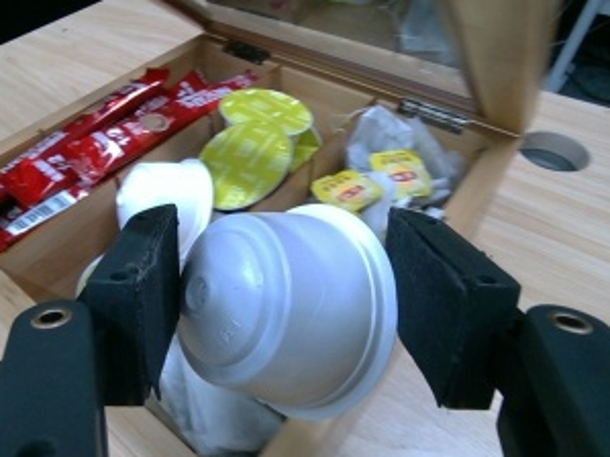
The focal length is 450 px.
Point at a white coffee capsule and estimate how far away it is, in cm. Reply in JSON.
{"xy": [294, 300], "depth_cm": 8.0}
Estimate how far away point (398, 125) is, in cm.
24.9
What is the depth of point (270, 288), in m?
0.081
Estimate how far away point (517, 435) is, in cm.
6.6
